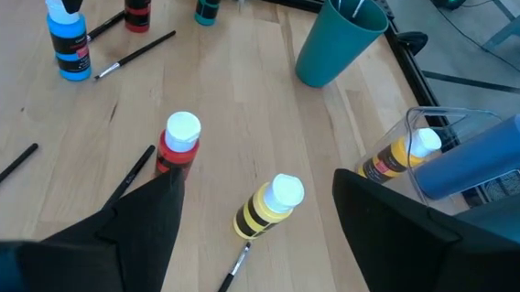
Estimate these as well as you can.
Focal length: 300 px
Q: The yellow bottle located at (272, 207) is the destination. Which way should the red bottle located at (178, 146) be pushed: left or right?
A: right
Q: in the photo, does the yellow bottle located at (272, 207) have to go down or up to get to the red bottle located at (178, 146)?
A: up
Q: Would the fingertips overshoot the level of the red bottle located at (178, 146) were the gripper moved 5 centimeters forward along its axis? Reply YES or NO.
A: NO
